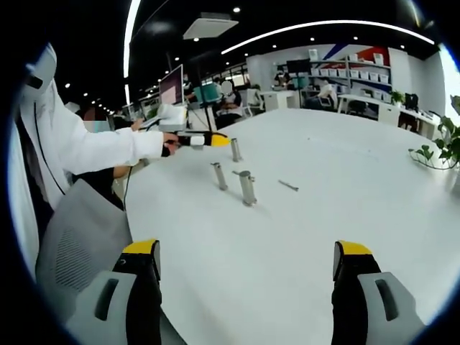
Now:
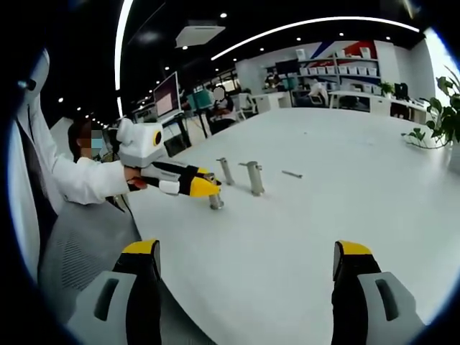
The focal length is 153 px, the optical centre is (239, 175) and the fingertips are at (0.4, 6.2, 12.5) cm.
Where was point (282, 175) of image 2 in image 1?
[278, 184]
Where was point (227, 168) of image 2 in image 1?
[221, 173]
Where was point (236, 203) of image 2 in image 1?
[229, 211]
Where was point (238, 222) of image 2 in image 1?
[231, 230]
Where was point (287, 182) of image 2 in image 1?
[282, 194]
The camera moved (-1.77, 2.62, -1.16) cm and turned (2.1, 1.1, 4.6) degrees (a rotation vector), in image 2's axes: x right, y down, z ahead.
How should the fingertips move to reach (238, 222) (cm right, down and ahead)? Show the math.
Match in image 1: (231, 230)
Lens distortion: too large to triangulate
Estimated depth: about 24.2 cm
Right of the camera: about -0.2 cm
Down from the camera: about 7.6 cm
From the fingertips = (right, down, depth) - fingertips = (-0.2, 7.6, 24.2) - (0.4, 6.2, 12.5) = (-0.6, 1.4, 11.7) cm
Between the fingers? no
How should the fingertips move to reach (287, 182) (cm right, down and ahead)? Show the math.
Match in image 1: (282, 194)
Lens distortion: small
With the camera's turn undone = (282, 194) rotated by (-2.1, -1.1, -4.6) degrees = (281, 196)
Shift in y = 196 - 182 = 14 px
Pixels from centre = 196 - 175 = 21 px
Depth = (focal length * move down - pixels from centre * move ahead) / shift = (153 * 2.62 - 21 * (-1.16)) / 14 = (400.86 - (-24.36)) / 14 = 425.22 / 14 = 30.4 cm
Right of the camera: about 10.0 cm
Down from the camera: about 1.4 cm
From the fingertips = (right, down, depth) - fingertips = (10.0, 1.4, 30.4) - (0.4, 6.2, 12.5) = (9.6, -4.8, 17.9) cm
Between the fingers? no
